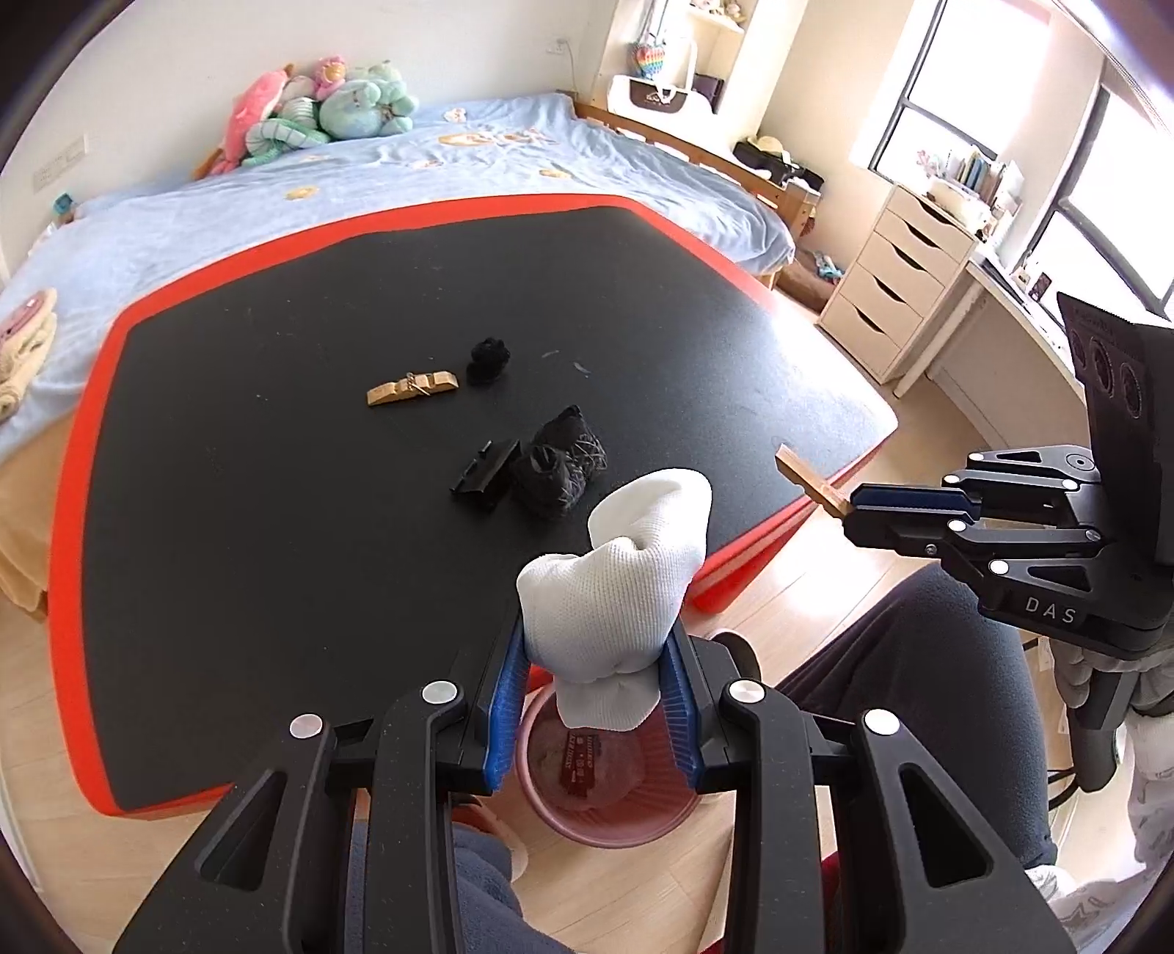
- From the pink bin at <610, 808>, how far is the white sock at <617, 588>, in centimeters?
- approx. 57.4 centimeters
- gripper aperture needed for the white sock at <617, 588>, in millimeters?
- approx. 36 millimeters
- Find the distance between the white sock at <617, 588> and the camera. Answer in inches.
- approx. 3.5 inches
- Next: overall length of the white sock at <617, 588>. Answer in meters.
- approx. 0.067 meters
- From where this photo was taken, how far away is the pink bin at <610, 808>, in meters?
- approx. 0.502 meters
